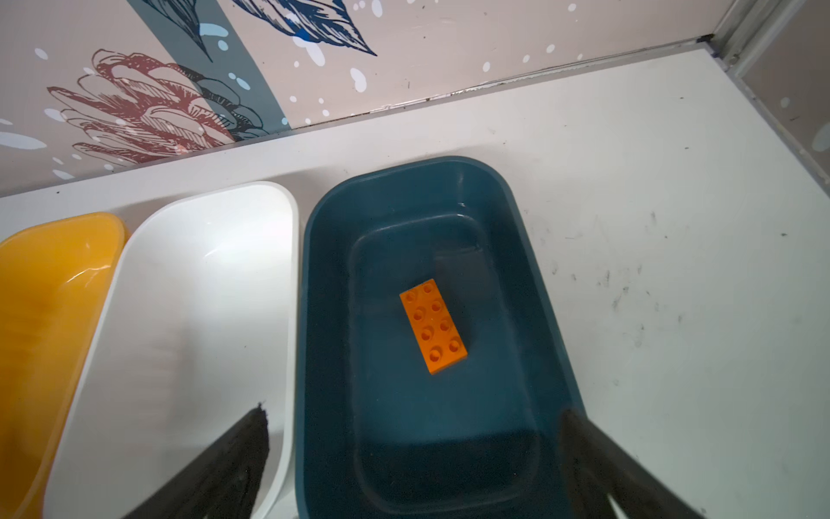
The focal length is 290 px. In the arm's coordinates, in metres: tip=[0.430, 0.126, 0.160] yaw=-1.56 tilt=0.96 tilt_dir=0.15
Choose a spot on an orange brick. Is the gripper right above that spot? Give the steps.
Orange brick: pixel (433, 325)
Where the gripper would land: (446, 418)
Offset right in the image ≈ -0.004 m
Offset up in the image ≈ 0.060 m
Image right, in the arm's axes = (cos(yaw), sin(yaw)) = (cos(-1.56), sin(-1.56)) = (0.011, -1.000)
Image up, in the arm's axes = (-sin(yaw), cos(yaw)) = (1.000, 0.011)
Move = offset right * image right + offset up * image up = -0.004 * (0.011, -1.000) + 0.060 * (1.000, 0.011) = (0.060, 0.005) m
Goal = tip + move = (0.430, 0.126) + (0.060, 0.005) = (0.490, 0.131) m
Length of the move = sqrt(0.060^2 + 0.005^2) = 0.060 m
Lined up (within 0.02 m)? 0.060 >= 0.02, so no
